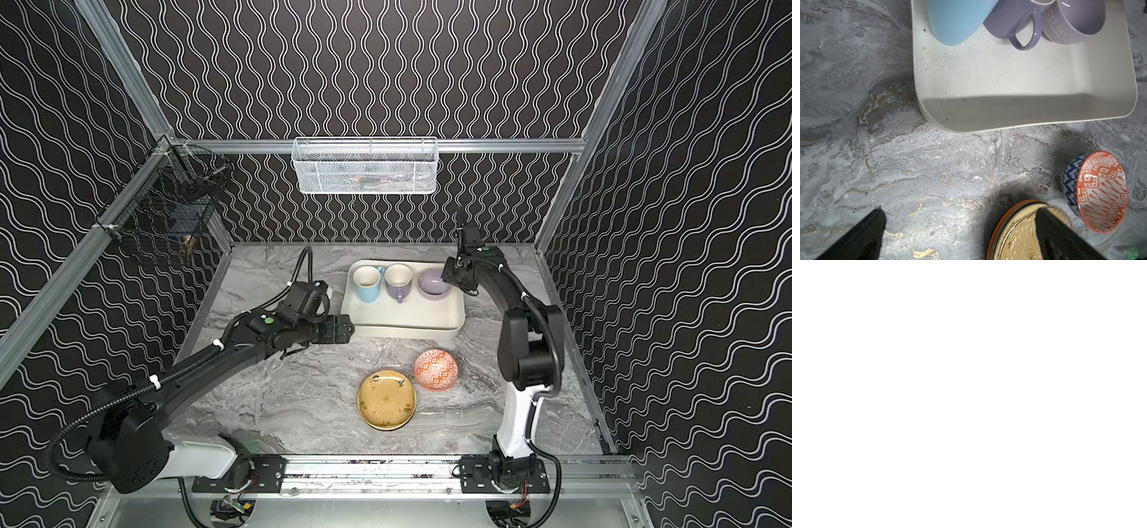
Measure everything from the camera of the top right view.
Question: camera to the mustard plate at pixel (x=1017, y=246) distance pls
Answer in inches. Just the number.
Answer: 9.0

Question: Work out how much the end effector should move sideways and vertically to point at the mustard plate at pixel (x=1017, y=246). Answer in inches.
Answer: 3.2 right / 6.2 down

